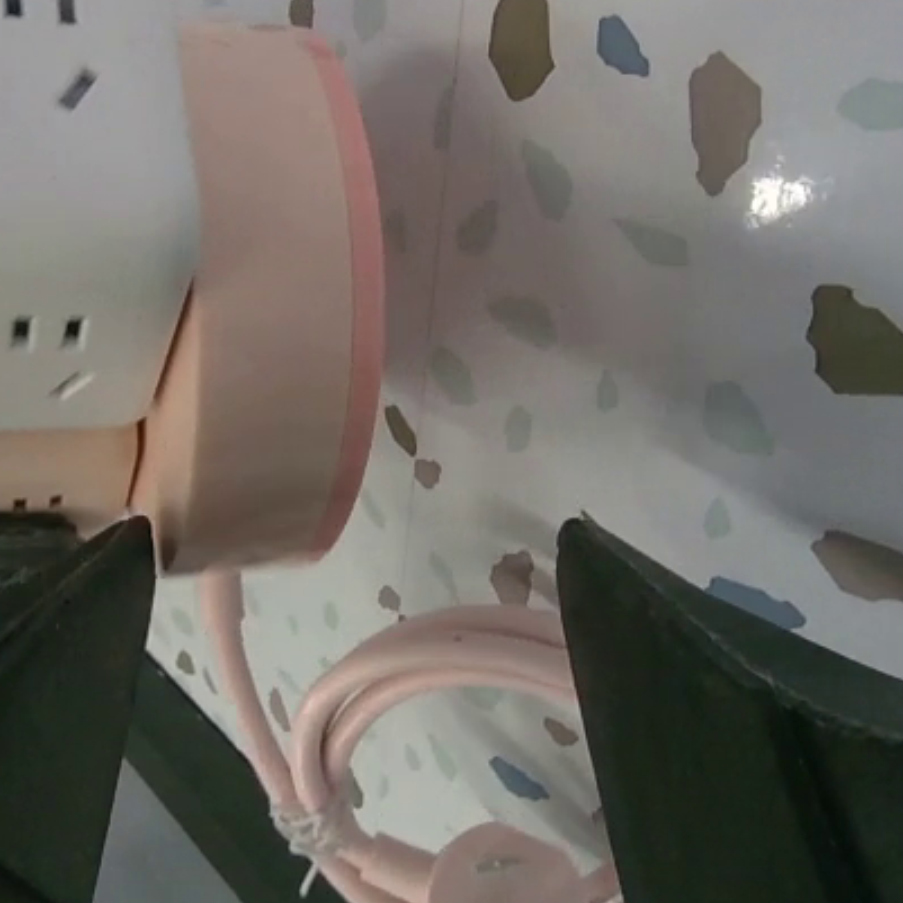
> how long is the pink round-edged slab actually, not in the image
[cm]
~8.7 centimeters
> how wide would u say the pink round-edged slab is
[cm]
~2.7 centimeters
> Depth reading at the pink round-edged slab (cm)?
~12.2 centimeters
